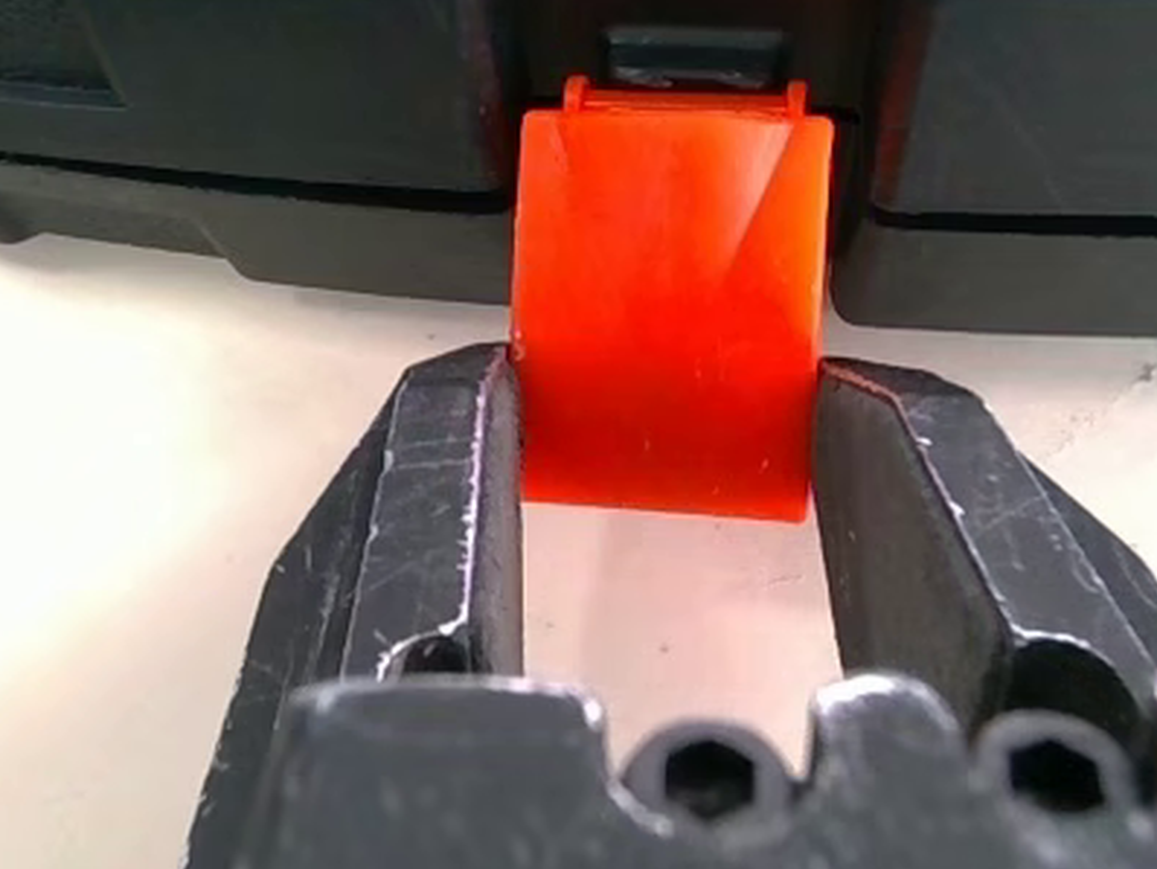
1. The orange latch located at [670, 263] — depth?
0.10 m
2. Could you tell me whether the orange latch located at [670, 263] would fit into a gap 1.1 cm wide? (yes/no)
no
